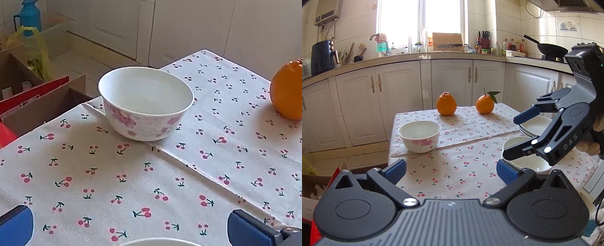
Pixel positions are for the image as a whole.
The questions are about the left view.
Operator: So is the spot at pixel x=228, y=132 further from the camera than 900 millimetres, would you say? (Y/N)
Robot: N
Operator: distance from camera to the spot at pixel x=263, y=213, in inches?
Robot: 11.5
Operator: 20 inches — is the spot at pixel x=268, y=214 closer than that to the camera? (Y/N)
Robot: Y
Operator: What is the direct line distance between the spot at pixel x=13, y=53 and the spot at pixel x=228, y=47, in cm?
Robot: 82.9
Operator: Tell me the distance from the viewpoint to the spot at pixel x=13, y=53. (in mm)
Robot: 998
